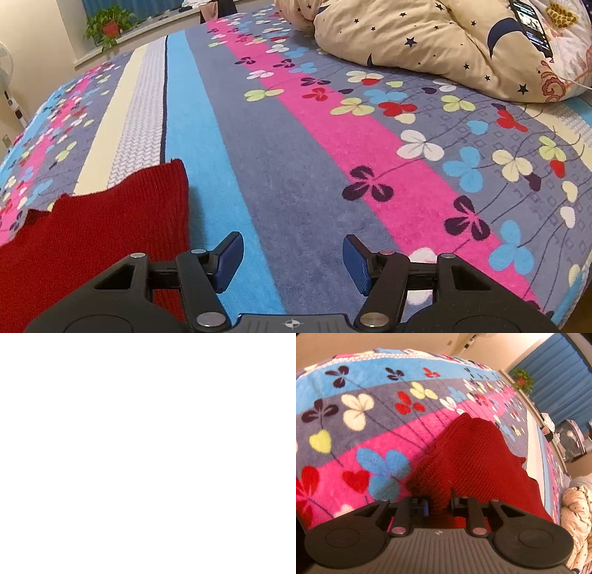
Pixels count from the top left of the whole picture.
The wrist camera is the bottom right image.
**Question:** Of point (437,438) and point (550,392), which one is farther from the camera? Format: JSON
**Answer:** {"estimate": "point (550,392)"}

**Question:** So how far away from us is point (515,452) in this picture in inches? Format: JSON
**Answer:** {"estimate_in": 17.1}

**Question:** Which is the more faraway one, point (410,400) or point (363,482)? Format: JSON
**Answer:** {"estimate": "point (410,400)"}

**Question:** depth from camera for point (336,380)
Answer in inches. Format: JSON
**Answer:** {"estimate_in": 6.6}

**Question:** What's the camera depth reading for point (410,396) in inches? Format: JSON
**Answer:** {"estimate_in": 9.9}

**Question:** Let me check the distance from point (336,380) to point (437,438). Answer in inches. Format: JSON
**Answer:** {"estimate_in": 8.6}

